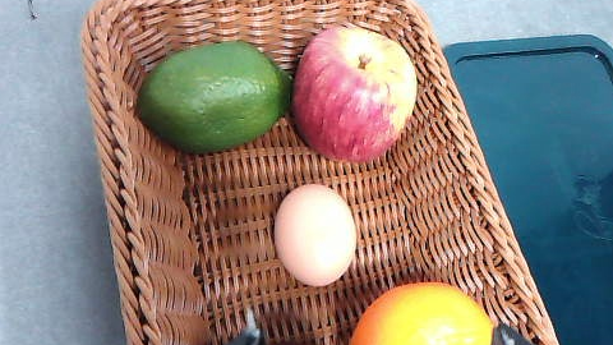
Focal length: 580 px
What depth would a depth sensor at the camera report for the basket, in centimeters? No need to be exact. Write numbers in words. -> Twenty-seven centimetres.
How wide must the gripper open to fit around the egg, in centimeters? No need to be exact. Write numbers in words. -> Four centimetres.
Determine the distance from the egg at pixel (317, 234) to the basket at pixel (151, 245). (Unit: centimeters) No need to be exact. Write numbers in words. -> Eight centimetres.
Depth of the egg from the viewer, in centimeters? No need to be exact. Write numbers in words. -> Thirty centimetres.
